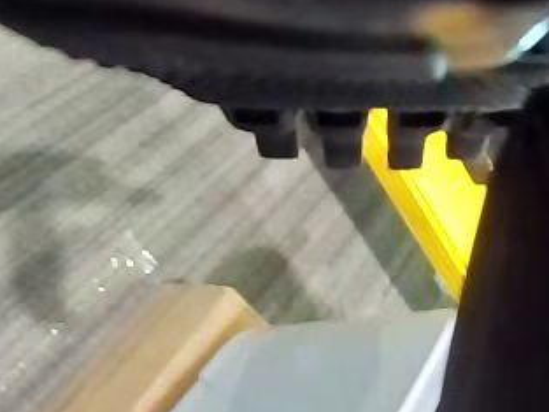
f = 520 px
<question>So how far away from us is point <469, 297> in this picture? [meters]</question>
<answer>0.062 m or so.</answer>
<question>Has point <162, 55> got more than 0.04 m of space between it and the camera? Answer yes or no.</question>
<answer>Yes</answer>
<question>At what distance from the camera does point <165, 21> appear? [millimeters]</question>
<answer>It's about 59 mm away.</answer>
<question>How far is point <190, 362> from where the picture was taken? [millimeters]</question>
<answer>510 mm, roughly.</answer>
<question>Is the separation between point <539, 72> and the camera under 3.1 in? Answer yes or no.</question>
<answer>Yes</answer>
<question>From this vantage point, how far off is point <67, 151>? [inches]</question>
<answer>Maybe 26.2 in.</answer>
